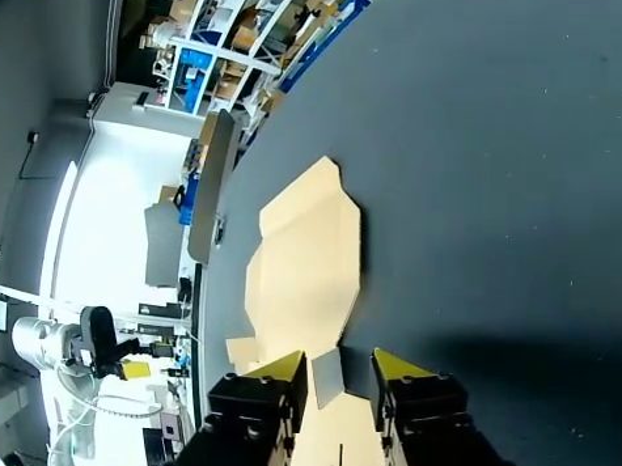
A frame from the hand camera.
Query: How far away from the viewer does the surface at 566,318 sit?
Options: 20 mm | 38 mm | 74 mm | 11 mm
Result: 74 mm
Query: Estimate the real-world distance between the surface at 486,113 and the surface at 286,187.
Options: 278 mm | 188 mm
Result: 278 mm
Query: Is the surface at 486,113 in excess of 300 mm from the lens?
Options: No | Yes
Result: No
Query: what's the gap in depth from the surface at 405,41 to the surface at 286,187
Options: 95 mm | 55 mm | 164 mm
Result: 164 mm
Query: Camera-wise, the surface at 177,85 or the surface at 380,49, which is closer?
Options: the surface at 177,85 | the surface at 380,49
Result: the surface at 380,49
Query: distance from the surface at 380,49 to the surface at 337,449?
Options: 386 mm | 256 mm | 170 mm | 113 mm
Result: 386 mm
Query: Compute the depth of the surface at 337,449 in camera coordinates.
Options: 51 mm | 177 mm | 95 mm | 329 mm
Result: 177 mm
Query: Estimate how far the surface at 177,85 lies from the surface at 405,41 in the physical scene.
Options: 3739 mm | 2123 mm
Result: 3739 mm
